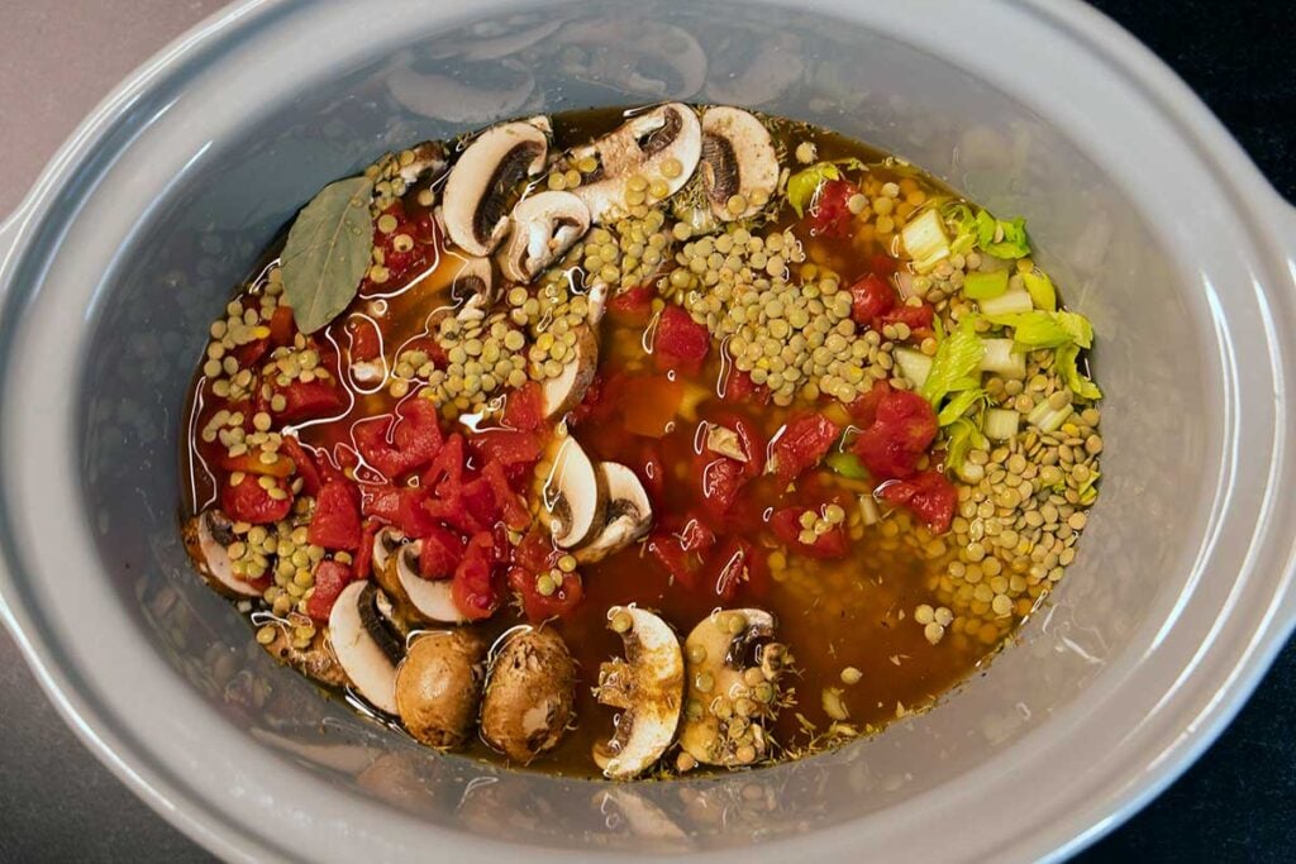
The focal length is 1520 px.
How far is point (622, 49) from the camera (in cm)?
39.8
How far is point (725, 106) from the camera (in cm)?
41.7
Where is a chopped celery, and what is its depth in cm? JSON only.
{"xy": [954, 364], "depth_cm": 40.1}
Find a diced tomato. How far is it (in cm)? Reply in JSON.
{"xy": [896, 434], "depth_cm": 40.1}
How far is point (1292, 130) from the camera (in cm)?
40.6
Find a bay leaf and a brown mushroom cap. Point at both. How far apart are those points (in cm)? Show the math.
Bay leaf: pixel (328, 253), depth ≈ 41.2 cm
Brown mushroom cap: pixel (529, 695), depth ≈ 38.6 cm
Offset across the image ≈ 12.8 cm
Depth offset = 41.2 - 38.6 = 2.6 cm
Distance = √(offset across the image² + depth offset²) = √(12.8² + 2.6²) = 13.1 cm
